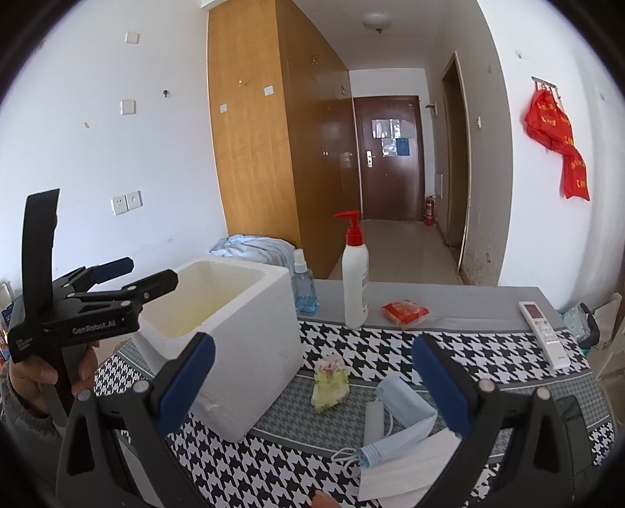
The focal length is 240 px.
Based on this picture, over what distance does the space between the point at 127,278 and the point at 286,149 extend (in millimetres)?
1153

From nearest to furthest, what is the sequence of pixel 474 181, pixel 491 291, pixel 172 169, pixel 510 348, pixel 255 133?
pixel 510 348, pixel 491 291, pixel 172 169, pixel 255 133, pixel 474 181

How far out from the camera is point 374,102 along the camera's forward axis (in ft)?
9.72

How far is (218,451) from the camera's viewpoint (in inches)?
8.25

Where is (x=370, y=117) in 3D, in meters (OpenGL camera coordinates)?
(0.887, 2.288, -3.096)

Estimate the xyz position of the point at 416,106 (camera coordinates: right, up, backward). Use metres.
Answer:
(1.570, 2.397, -2.774)

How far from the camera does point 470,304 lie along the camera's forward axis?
413mm

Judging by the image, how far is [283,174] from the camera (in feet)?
4.54

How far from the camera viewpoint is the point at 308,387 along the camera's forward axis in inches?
12.00

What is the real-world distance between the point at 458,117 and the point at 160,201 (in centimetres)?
278.8

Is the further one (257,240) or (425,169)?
(425,169)

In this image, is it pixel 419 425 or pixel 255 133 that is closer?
pixel 419 425

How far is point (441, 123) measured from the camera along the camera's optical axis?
88.31 inches

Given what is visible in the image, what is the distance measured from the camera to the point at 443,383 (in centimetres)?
7.2

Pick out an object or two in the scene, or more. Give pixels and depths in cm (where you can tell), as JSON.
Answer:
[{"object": "white tissue", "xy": [406, 465]}, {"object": "orange packet", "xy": [404, 313], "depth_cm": 39.2}, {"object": "white remote", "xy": [545, 332]}, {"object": "small green-and-pink pouch", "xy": [330, 385], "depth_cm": 27.1}, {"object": "blue spray bottle", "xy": [305, 287], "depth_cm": 44.8}, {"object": "houndstooth table cloth", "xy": [391, 344], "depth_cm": 36.0}]

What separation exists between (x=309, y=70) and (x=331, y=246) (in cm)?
161.6

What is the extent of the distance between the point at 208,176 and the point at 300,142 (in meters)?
0.66

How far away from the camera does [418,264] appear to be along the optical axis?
87.52 inches
